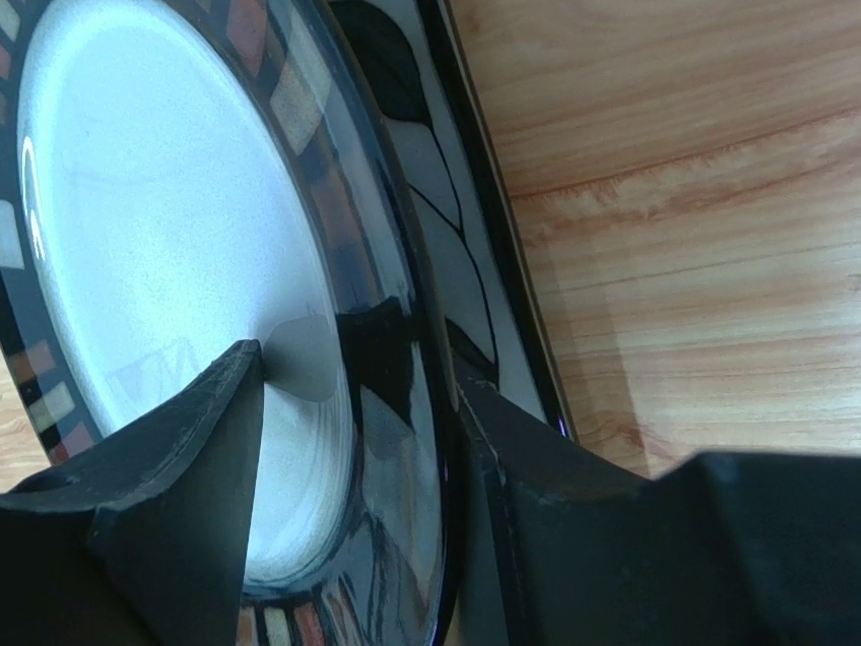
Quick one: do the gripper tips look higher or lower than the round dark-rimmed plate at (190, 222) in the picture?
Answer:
lower
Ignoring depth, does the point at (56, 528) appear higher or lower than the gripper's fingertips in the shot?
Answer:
lower
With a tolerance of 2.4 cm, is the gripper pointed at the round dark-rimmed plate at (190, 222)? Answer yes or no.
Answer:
no
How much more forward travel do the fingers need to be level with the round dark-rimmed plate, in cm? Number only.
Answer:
3.6
